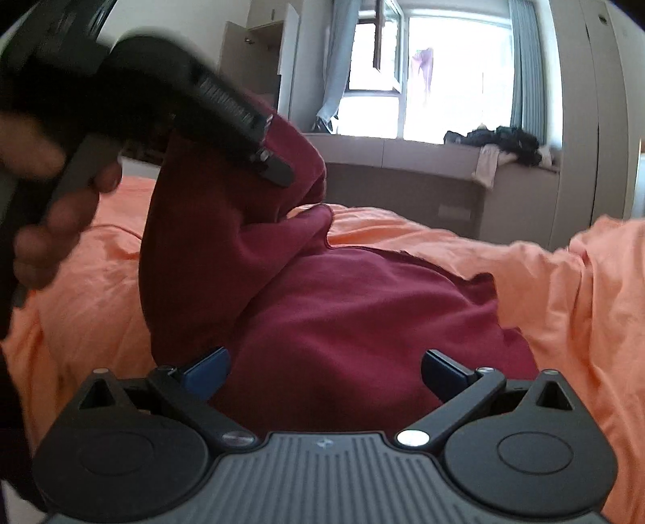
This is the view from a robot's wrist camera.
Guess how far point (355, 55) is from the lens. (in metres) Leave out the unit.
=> 2.18
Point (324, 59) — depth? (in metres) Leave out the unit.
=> 2.12
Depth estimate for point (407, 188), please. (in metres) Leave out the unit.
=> 2.28
